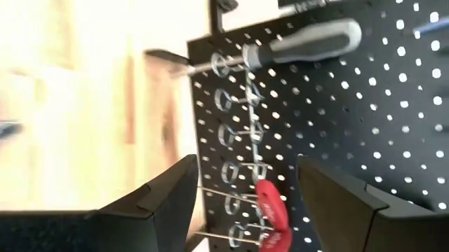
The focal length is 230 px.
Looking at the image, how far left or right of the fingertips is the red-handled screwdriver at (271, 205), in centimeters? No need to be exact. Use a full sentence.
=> The lateral offset of the red-handled screwdriver at (271, 205) from the gripper fingertips is 3 cm right.
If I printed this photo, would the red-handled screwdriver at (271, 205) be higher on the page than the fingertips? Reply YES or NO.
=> NO.
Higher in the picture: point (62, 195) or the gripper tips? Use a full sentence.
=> The gripper tips are higher in the picture.
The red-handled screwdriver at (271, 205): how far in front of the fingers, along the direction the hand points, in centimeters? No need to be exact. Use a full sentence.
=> The forward offset of the red-handled screwdriver at (271, 205) from the gripper's fingertips along the gripper's pointing direction is 9 cm.
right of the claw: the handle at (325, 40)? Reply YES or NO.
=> YES.
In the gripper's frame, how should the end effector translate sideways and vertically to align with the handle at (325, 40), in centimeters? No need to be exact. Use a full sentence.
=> To line the gripper up with the handle at (325, 40) in its own frame, it should move 7 cm right and 6 cm up.
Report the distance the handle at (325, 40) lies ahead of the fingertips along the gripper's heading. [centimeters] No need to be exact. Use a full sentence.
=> Along where the gripper points, the separation between its tips and the handle at (325, 40) is 11 cm.
